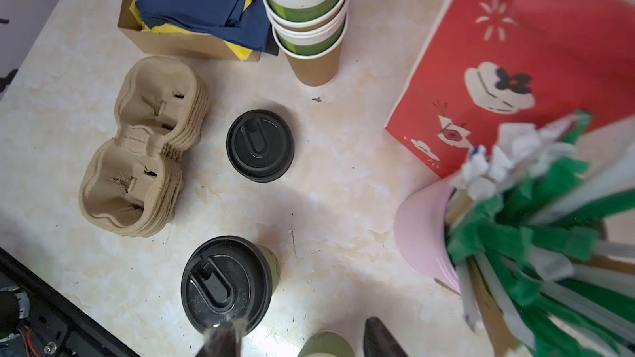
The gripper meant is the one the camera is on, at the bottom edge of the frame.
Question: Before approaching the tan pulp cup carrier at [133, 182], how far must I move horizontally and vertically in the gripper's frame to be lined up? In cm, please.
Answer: Left by 22.1 cm / down by 7.8 cm.

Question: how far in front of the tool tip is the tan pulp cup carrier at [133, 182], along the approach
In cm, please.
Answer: 26.5 cm.

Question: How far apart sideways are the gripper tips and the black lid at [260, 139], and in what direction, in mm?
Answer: Left by 45 mm.

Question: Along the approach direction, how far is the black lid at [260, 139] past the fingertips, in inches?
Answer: 10.5 in.

